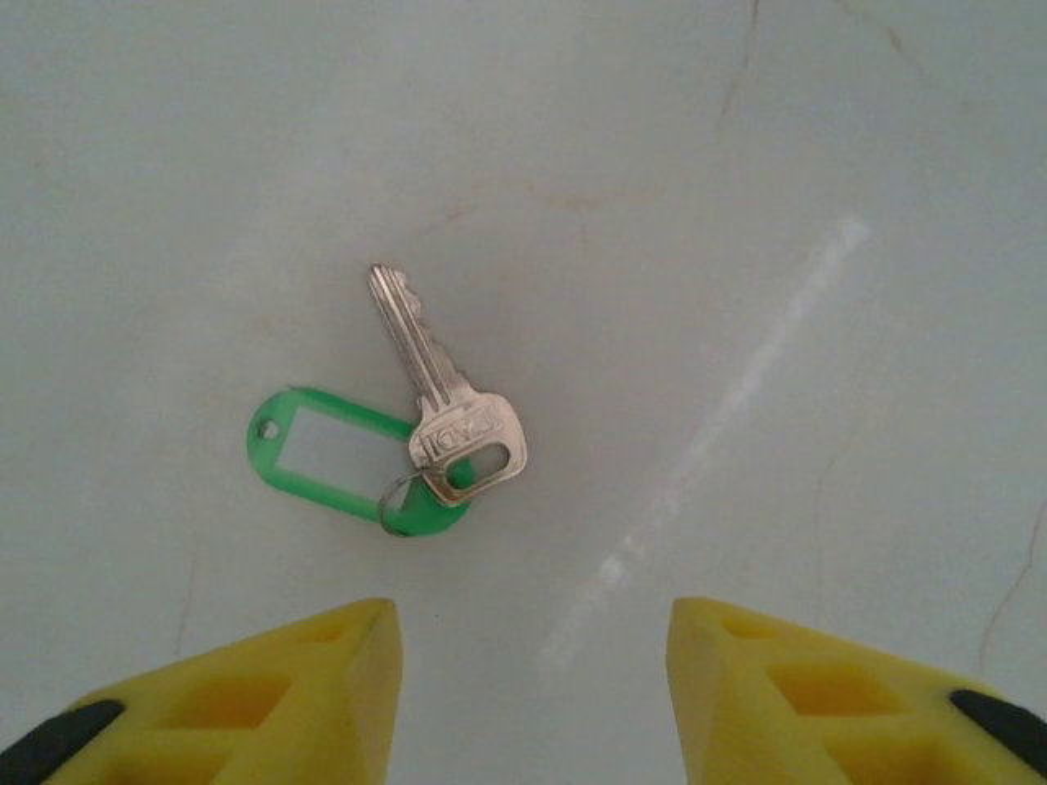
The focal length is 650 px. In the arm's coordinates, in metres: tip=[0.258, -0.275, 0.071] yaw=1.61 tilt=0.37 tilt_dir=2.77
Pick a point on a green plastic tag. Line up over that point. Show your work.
Green plastic tag: pixel (334, 455)
Where the gripper would land: (499, 521)
Offset right in the picture ~ -0.034 m
Offset up in the picture ~ 0.017 m
Picture right, in the arm's axes = (cos(yaw), sin(yaw)) = (cos(1.61), sin(1.61)) = (-0.039, 0.999)
Picture up, in the arm's axes = (-sin(yaw), cos(yaw)) = (-0.999, -0.039)
Move = offset right * picture right + offset up * picture up = -0.034 * (-0.039, 0.999) + 0.017 * (-0.999, -0.039) = (-0.016, -0.035) m
Goal = tip + move = (0.258, -0.275) + (-0.016, -0.035) = (0.242, -0.310) m
Length of the move = sqrt((-0.016)**2 + (-0.035)**2) = 0.038 m
Lined up to begin with (within 0.02 m)? 0.038 >= 0.02, so no
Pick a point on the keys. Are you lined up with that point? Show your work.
Keys: pixel (445, 394)
Where the gripper would land: (499, 521)
Offset right in the picture ~ -0.011 m
Offset up in the picture ~ 0.029 m
Picture right, in the arm's axes = (cos(yaw), sin(yaw)) = (cos(1.61), sin(1.61)) = (-0.039, 0.999)
Picture up, in the arm's axes = (-sin(yaw), cos(yaw)) = (-0.999, -0.039)
Move = offset right * picture right + offset up * picture up = -0.011 * (-0.039, 0.999) + 0.029 * (-0.999, -0.039) = (-0.029, -0.012) m
Goal = tip + move = (0.258, -0.275) + (-0.029, -0.012) = (0.229, -0.287) m
Length of the move = sqrt((-0.029)**2 + (-0.012)**2) = 0.031 m
Lined up (within 0.02 m)? 0.031 >= 0.02, so no
